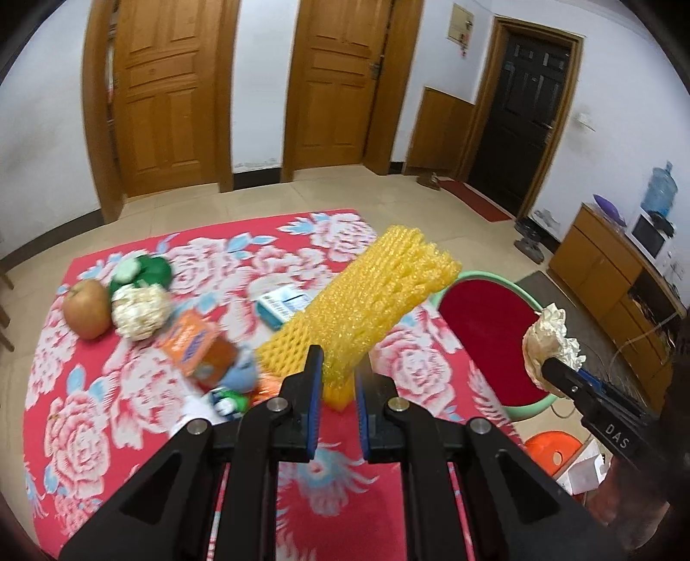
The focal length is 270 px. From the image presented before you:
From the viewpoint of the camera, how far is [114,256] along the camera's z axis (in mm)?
306

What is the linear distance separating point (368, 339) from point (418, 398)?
156 millimetres

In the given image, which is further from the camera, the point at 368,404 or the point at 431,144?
the point at 431,144

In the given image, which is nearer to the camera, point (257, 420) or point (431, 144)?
point (257, 420)

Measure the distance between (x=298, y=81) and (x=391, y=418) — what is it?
1.88m

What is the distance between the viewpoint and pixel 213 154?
1562 millimetres

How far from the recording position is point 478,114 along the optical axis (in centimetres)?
199.3

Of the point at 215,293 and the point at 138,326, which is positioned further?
the point at 215,293

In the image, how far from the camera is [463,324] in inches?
18.14

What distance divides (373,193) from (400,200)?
0.21 m

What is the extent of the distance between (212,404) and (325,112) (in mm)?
2204

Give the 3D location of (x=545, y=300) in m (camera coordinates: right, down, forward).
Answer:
(1.232, 0.091, 1.253)

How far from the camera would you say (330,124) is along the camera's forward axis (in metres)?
1.90

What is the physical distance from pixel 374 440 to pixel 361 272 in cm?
8.3

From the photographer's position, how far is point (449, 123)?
2035 mm

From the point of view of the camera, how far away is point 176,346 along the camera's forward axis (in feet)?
0.59

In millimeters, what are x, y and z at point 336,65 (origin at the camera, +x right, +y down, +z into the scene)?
(-40, -1687, 1521)

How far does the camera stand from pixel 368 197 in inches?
71.48

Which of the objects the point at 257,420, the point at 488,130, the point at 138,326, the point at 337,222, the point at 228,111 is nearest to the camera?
the point at 257,420

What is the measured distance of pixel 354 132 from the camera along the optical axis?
6.806 feet

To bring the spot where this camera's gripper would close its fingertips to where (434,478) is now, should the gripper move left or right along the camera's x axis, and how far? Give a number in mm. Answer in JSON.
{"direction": "right", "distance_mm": 21}

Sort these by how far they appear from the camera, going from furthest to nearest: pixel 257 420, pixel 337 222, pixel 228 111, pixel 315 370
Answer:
pixel 228 111 → pixel 337 222 → pixel 315 370 → pixel 257 420

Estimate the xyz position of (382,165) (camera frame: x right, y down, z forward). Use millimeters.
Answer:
(360, -1056, 2152)

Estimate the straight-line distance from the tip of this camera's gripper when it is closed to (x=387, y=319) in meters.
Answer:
0.03

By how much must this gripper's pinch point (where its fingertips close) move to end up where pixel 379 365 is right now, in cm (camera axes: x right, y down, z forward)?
(3.7, 4.5, 12.2)

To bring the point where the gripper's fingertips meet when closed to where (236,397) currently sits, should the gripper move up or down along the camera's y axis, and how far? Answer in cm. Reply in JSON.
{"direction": "down", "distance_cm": 4.8}

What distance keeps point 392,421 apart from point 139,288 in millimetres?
282
